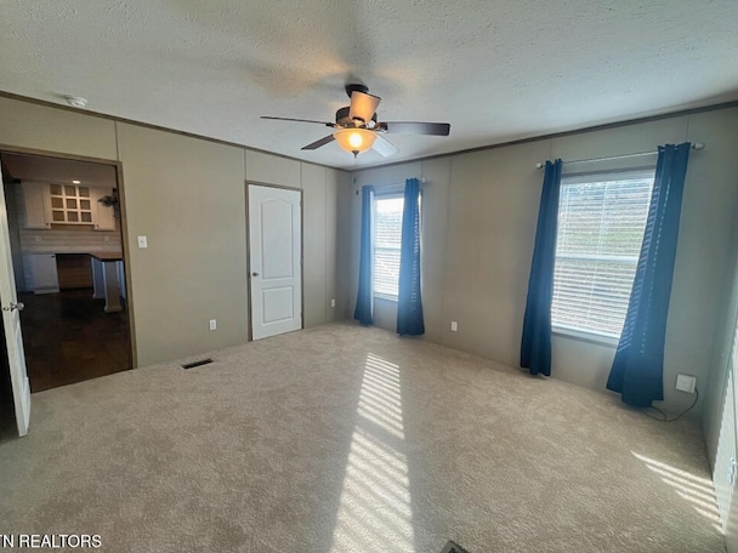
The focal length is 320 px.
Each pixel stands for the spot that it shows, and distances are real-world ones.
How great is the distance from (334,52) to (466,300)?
2.97 metres

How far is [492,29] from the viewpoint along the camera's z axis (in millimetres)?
1610

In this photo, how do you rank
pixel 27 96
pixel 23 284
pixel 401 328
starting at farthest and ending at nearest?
pixel 23 284 → pixel 401 328 → pixel 27 96

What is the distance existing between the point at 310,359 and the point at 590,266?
3014 mm

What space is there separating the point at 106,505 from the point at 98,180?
6.73m

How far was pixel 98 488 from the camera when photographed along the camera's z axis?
5.77 ft

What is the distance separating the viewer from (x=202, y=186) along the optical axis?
3557 millimetres

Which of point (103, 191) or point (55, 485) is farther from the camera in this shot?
point (103, 191)

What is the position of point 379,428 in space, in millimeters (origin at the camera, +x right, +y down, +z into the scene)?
(76, 1133, 2386)

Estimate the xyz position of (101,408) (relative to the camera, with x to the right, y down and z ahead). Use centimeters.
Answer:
(-214, 105, 254)

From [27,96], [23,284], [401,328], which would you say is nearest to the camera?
[27,96]

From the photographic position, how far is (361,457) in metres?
2.07

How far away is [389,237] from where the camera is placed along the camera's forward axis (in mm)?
4682

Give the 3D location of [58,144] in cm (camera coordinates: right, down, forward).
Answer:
(-262, -111, 269)

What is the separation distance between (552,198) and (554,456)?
7.35 ft

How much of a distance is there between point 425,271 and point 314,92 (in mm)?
2588

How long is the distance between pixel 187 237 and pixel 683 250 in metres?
4.60

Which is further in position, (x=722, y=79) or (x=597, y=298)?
(x=597, y=298)

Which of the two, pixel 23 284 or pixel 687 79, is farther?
pixel 23 284

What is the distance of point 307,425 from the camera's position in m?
2.40

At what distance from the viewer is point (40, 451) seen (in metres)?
2.02

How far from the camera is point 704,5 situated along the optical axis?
1.41m

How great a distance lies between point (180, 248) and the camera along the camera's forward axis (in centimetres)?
347
